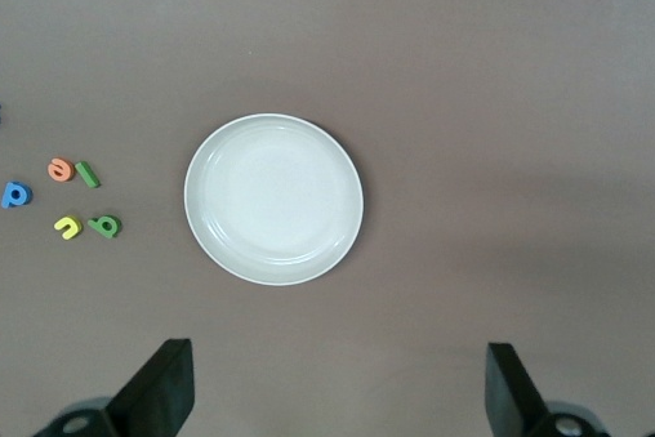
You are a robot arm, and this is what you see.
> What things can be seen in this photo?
There is a white plate, some small colourful letter- or number-shaped pieces, and two dark gripper fingers on a plain grey-brown surface.
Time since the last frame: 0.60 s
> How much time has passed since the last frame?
0.60 s
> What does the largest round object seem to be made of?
It looks like glossy ceramic or smooth plastic.
> The beige plate near (273, 197) width? In centimetres, please.
20.1 cm.
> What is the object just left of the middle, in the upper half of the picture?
A white plate
